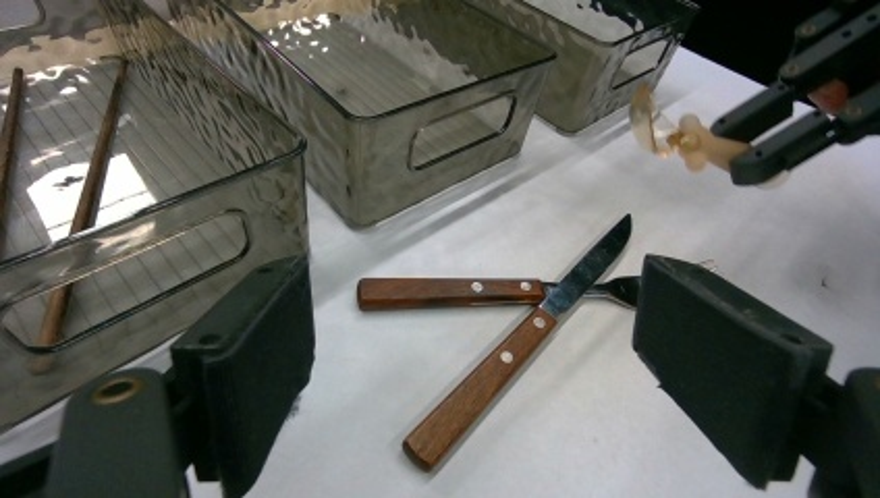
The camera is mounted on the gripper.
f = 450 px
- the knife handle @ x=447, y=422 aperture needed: 0.6 inches.
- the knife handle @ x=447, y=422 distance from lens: 7.5 inches.
